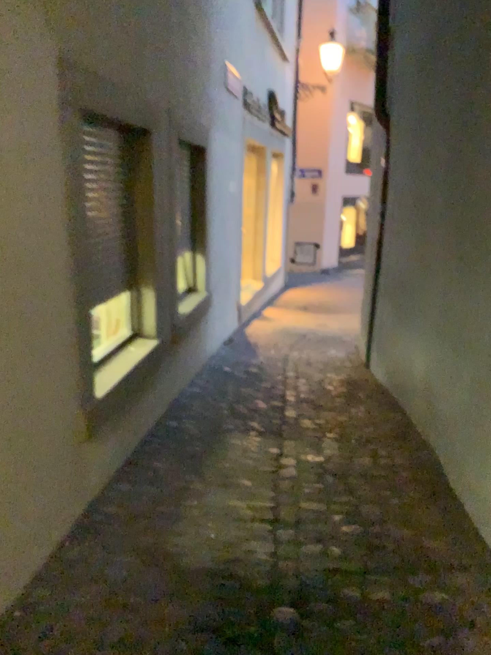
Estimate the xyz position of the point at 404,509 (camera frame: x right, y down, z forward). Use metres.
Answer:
(0.71, 0.84, 2.46)

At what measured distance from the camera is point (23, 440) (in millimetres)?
1785

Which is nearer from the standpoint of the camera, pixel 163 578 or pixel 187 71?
pixel 163 578

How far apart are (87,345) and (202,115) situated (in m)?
2.54

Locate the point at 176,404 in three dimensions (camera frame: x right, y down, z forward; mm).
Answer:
(-457, 564, 3695)

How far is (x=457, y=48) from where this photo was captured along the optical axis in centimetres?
277

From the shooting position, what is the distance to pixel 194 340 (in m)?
4.40

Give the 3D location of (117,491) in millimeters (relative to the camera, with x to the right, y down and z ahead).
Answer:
(-576, 776, 2498)

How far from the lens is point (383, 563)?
208cm

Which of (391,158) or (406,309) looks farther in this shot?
(391,158)

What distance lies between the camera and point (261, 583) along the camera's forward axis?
1.96 m

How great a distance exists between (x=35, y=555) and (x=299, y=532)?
1.02 m

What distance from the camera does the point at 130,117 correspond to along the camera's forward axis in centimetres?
264

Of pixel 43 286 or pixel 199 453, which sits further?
pixel 199 453

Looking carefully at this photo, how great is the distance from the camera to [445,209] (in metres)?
2.91

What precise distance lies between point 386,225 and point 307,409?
1.67 meters

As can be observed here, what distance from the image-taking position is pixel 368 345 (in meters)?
4.85

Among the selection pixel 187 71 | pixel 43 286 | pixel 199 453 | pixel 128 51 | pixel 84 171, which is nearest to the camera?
pixel 43 286

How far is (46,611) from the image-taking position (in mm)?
1733

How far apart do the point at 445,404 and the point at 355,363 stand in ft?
6.91

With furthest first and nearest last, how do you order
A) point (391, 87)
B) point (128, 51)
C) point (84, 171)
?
point (391, 87), point (128, 51), point (84, 171)

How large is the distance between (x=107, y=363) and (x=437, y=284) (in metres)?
1.82

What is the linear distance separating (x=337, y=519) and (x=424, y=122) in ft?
7.65
